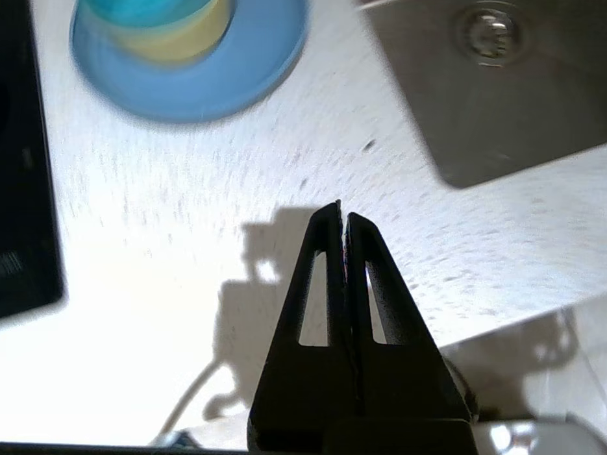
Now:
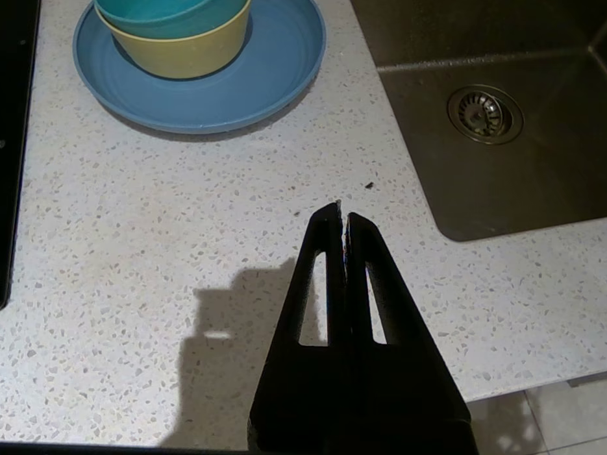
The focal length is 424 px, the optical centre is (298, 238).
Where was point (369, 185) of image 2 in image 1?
[370, 144]
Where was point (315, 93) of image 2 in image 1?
[308, 54]
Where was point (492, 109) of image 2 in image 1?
[499, 26]
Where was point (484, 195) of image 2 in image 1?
[495, 121]
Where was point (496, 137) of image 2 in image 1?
[506, 57]
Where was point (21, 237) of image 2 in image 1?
[62, 235]
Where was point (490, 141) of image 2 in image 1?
[500, 62]
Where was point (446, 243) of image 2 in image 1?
[448, 191]
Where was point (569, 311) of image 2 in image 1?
[570, 242]
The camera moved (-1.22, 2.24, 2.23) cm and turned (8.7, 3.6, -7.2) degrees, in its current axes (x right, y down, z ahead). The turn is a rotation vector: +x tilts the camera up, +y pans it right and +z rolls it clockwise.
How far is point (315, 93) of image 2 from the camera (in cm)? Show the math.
In image 1: (308, 54)
Lens distortion: small
Without the rotation = (308, 54) rotated by (-8.7, -3.6, 7.2) degrees = (299, 127)
Shift in y = 127 - 93 = 34 px
Pixels from centre = 127 - 238 = -111 px
Depth = (focal length · move down - pixels from centre · move ahead) / shift = (424 · 2.24 - (-111) · 2.23) / 34 = (949.76 - (-247.53)) / 34 = 1197.29 / 34 = 35.2 cm
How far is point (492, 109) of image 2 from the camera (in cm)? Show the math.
In image 1: (499, 26)
Lens distortion: small
Without the rotation = (499, 26) rotated by (-8.7, -3.6, 7.2) degrees = (476, 128)
Shift in y = 128 - 109 = 19 px
Pixels from centre = 128 - 238 = -110 px
Depth = (focal length · move down - pixels from centre · move ahead) / shift = (424 · 2.24 - (-110) · 2.23) / 19 = (949.76 - (-245.3)) / 19 = 1195.06 / 19 = 62.9 cm
